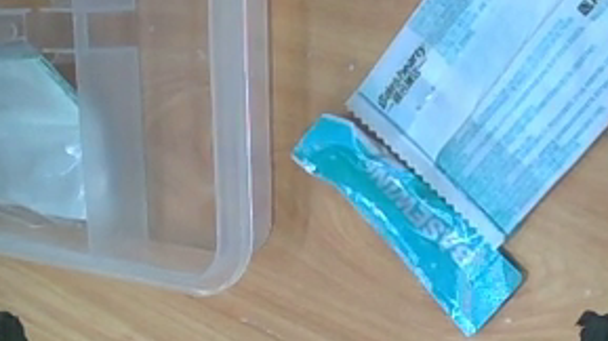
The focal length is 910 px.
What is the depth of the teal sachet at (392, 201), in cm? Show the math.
Actual size ≈ 7.5 cm
Edges: (314, 123), (500, 309)
Apparent size = sqrt((500 - 314)^2 + (309 - 123)^2) = 263 px
Depth = focal length * actual size / apparent size = 910 * 7.5 / 263 = 26.0 cm
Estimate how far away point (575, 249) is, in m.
0.237
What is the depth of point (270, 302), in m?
0.293
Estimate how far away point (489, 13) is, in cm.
23.3
